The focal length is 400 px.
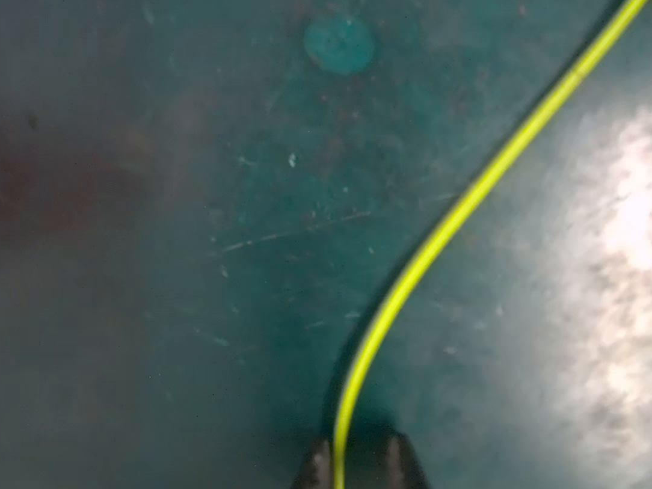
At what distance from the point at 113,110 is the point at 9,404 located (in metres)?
0.07

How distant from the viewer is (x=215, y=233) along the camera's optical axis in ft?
0.31

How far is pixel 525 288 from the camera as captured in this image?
0.09 meters

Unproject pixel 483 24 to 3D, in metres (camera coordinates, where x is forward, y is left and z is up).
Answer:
(0.081, -0.033, 0.043)

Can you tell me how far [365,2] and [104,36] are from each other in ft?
0.19

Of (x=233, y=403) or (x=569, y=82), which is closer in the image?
(x=569, y=82)

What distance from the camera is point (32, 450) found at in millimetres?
108

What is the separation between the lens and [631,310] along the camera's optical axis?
0.279ft

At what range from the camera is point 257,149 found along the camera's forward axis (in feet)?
0.30

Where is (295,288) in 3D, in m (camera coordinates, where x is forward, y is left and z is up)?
(0.094, 0.007, -0.009)

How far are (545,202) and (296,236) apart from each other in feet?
0.18

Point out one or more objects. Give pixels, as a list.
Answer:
- earphone cable (477, 189)

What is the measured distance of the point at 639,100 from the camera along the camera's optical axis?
7.9 cm

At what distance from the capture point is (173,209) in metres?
0.10

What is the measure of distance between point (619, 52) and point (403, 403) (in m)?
0.09

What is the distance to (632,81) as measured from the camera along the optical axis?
0.08 metres
